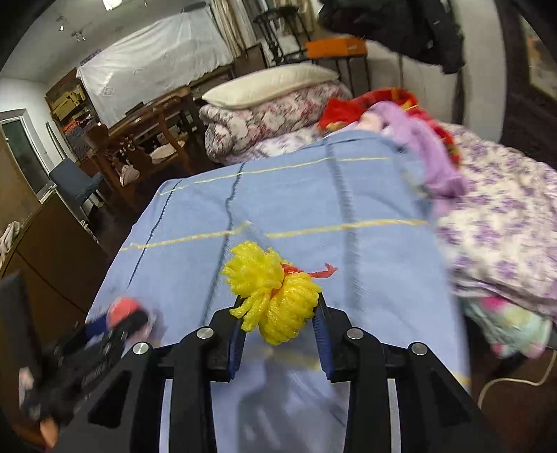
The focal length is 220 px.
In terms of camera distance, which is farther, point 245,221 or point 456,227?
point 456,227

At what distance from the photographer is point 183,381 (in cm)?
4.9

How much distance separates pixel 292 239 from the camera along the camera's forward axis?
9.45 inches

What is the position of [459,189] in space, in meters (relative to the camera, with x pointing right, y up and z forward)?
(0.407, 0.090, 0.362)

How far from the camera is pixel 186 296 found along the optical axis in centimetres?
22.3

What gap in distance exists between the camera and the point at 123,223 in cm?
159.6

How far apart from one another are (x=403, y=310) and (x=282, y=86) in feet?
3.55

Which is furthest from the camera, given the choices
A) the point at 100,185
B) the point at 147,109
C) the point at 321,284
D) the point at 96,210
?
the point at 96,210

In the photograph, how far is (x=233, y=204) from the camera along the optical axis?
0.32 meters

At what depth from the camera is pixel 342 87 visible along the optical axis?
105.6 centimetres

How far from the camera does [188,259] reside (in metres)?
0.27

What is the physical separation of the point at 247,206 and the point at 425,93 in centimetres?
126.7

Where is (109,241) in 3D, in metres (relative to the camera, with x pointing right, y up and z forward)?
(-1.449, -0.111, 1.462)

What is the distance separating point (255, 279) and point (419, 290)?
14.2cm

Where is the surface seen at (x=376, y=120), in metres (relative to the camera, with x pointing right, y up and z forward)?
(0.252, 0.277, 0.478)

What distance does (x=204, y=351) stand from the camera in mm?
66

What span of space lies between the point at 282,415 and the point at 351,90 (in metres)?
1.65

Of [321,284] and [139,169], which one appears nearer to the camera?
[321,284]

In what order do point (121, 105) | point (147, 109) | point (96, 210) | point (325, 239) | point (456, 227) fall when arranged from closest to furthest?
1. point (325, 239)
2. point (456, 227)
3. point (147, 109)
4. point (121, 105)
5. point (96, 210)

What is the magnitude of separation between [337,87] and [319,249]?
1.19m

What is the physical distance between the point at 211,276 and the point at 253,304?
145 millimetres

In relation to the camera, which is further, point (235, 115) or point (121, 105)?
point (121, 105)

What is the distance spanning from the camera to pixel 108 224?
5.707 feet
